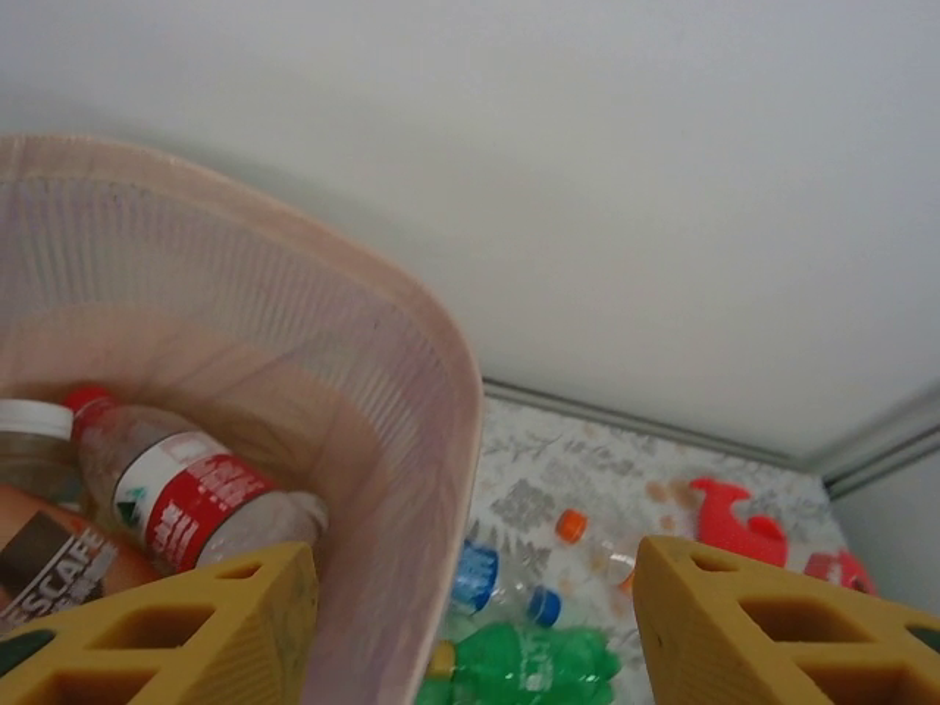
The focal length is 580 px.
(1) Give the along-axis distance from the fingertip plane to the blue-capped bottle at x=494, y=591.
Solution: About 29.4 cm
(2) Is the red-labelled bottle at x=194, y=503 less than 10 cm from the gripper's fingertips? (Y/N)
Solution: N
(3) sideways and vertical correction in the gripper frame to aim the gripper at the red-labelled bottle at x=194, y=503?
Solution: Left by 13.4 cm, down by 11.3 cm
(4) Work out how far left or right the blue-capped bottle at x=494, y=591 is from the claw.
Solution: Right by 2.1 cm
